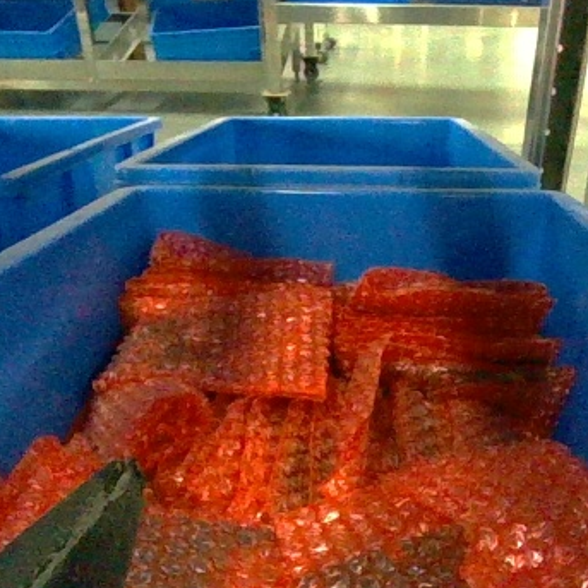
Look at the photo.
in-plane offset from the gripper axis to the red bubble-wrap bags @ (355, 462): 0.9 cm to the left, then 14.6 cm down
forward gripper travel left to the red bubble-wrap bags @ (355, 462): 16.9 cm
